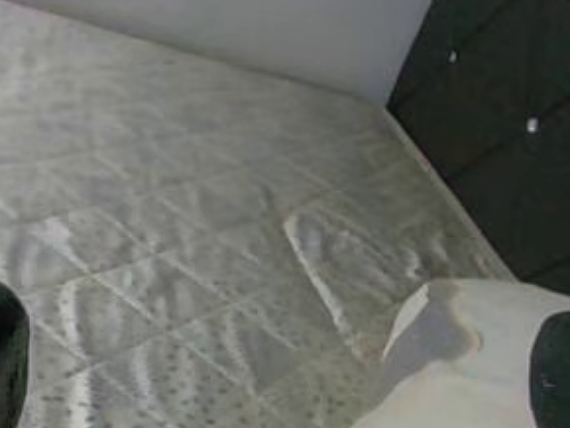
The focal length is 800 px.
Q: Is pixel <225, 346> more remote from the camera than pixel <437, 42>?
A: no
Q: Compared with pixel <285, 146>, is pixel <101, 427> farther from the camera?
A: no
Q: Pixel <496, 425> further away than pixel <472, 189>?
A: no
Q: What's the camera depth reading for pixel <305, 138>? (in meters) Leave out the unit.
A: 1.3
